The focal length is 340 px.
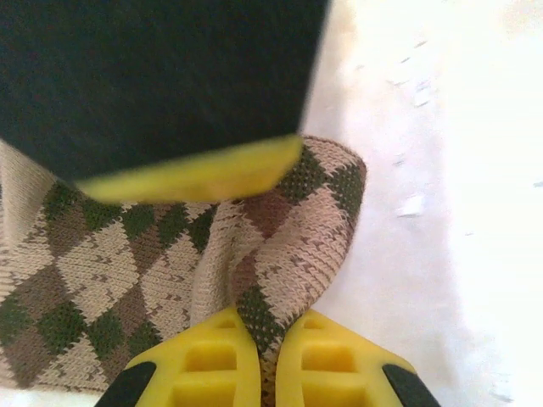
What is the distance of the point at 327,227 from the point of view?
82 millimetres

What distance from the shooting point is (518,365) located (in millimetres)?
91

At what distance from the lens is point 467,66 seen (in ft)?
0.367

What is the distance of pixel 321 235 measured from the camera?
0.081 meters

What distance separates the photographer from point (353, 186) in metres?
0.086

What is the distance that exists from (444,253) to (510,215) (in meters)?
0.023

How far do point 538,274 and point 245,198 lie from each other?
0.284 ft

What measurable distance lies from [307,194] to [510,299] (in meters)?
0.068

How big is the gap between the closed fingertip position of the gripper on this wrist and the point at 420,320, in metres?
0.045

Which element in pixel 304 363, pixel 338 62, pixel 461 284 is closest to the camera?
pixel 304 363

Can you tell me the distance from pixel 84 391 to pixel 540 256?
0.477ft

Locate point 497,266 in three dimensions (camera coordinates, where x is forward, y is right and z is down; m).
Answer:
(0.097, 0.068, 0.018)

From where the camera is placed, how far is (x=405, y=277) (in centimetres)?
10.2

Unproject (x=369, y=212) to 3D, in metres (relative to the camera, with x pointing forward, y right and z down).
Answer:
(0.108, 0.033, 0.002)

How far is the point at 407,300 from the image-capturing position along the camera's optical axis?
0.328 ft

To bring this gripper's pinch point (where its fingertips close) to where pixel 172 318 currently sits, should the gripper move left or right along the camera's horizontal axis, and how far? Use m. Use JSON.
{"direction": "left", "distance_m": 0.030}

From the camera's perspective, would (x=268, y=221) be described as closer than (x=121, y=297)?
Yes

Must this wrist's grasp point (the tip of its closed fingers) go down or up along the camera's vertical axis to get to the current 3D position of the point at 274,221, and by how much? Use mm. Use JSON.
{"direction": "up", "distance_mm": 30}

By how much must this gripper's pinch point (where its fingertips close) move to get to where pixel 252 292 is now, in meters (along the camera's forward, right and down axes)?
(-0.015, -0.004, -0.014)

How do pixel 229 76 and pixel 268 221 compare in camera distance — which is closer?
pixel 229 76

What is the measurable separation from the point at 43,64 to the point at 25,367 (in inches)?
4.22

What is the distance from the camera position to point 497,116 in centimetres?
10.6

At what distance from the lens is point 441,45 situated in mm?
115

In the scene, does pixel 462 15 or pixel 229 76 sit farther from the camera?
pixel 462 15

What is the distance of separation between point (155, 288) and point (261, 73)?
8.6 centimetres

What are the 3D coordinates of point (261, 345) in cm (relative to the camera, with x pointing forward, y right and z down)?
(7.1, -0.1, 3.0)

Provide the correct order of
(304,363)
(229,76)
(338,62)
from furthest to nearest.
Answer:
(338,62) > (304,363) > (229,76)
